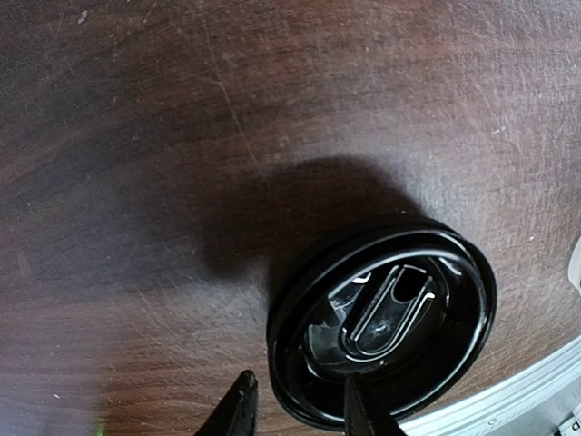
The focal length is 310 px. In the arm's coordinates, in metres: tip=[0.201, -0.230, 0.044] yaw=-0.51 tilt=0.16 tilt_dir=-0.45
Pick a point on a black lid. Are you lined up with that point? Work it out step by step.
Black lid: pixel (388, 302)
Spot straight below the gripper: (301, 385)
Offset right in the picture ≈ 0.035 m
Offset up in the picture ≈ 0.018 m
Picture right, in the arm's axes = (cos(yaw), sin(yaw)) = (cos(-0.51), sin(-0.51)) = (0.873, -0.488)
Picture up, in the arm's axes = (-sin(yaw), cos(yaw)) = (0.488, 0.873)
Move = offset right × picture right + offset up × picture up = 0.035 × (0.873, -0.488) + 0.018 × (0.488, 0.873) = (0.039, -0.001) m
Goal = tip + move = (0.201, -0.230) + (0.039, -0.001) = (0.240, -0.231) m
Length of the move = √(0.039² + (-0.001)²) = 0.039 m
Lined up (within 0.02 m)? 0.039 ≥ 0.02, so no
